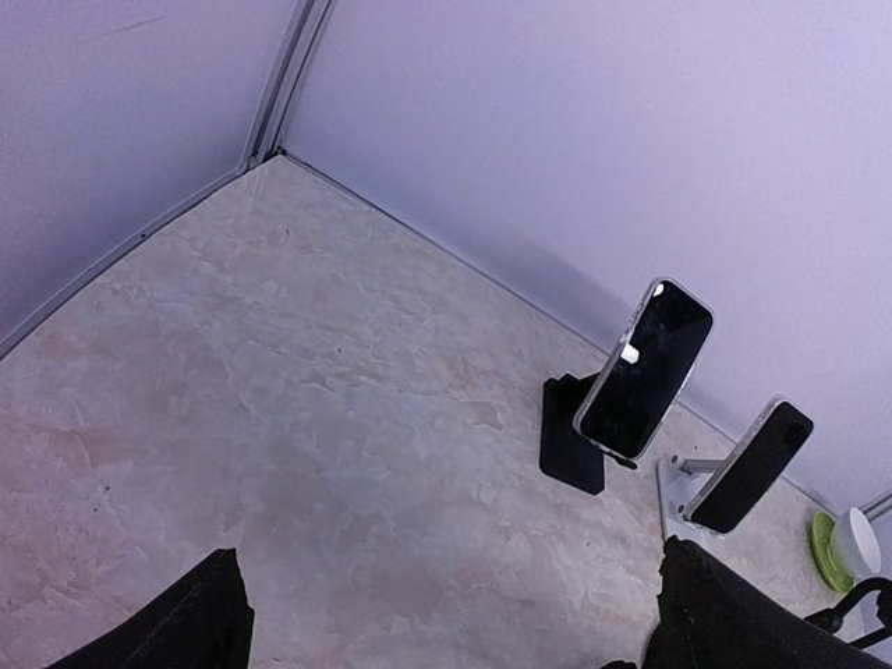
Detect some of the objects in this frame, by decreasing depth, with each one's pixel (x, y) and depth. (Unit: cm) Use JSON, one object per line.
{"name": "green saucer", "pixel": [820, 530], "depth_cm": 57.2}
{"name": "white phone stand", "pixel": [679, 480], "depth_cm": 48.4}
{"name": "black phone stand", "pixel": [566, 456], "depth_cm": 43.1}
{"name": "smartphone", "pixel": [648, 367], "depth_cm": 38.4}
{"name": "smartphone", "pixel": [781, 429], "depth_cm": 37.7}

